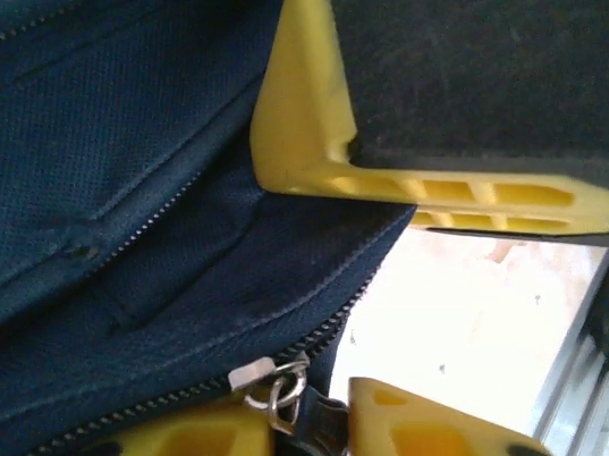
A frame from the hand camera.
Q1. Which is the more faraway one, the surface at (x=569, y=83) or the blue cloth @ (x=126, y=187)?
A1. the blue cloth @ (x=126, y=187)

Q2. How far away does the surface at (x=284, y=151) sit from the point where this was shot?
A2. 7.2 cm

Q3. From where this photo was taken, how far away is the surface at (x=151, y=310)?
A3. 8.1 cm

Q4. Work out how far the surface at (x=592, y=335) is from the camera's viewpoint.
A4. 26.4 cm

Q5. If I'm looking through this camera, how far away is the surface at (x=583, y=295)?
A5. 26.5 cm

